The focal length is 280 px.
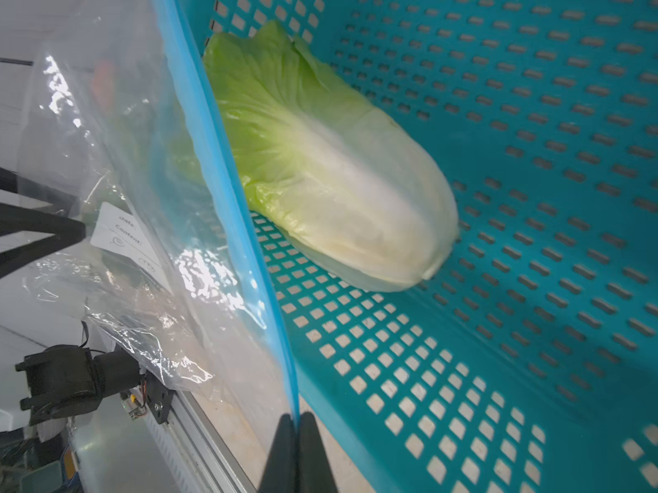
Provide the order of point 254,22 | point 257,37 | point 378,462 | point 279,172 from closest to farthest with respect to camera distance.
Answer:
point 378,462
point 279,172
point 257,37
point 254,22

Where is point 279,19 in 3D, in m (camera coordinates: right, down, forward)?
(-0.038, -0.156, 0.208)

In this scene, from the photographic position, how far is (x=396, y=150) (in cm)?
15.1

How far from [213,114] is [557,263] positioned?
0.180 m

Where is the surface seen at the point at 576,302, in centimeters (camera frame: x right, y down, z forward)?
(12.6, 2.8, 15.6)

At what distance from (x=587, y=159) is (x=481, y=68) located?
74 millimetres

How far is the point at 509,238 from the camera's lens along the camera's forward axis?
0.566ft

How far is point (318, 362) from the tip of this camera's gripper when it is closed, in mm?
41

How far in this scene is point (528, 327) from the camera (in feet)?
0.547

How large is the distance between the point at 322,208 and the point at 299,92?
0.064 meters

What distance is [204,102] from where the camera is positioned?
74mm

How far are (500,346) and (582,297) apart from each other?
4.6 cm

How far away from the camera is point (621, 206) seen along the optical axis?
14.8 centimetres

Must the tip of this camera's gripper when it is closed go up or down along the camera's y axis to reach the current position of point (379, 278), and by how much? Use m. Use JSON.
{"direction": "up", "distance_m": 0.037}

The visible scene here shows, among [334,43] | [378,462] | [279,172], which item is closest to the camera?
[378,462]

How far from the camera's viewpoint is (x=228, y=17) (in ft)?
0.615

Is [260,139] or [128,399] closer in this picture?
[260,139]

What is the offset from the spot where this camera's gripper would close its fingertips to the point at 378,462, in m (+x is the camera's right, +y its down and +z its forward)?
(0.028, 0.023, 0.014)

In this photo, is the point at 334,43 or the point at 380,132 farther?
the point at 334,43

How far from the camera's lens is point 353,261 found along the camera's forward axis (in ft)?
0.492

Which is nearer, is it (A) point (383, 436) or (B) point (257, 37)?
(A) point (383, 436)

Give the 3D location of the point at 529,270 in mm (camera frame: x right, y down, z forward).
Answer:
(111, 13, 167)

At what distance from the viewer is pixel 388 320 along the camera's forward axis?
17.8 cm

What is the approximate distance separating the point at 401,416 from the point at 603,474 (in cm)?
8.9

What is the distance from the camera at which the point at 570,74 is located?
6.28 inches

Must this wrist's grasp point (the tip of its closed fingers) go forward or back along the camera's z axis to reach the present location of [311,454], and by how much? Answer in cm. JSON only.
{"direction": "back", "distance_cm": 2.2}

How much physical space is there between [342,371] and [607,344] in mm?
131
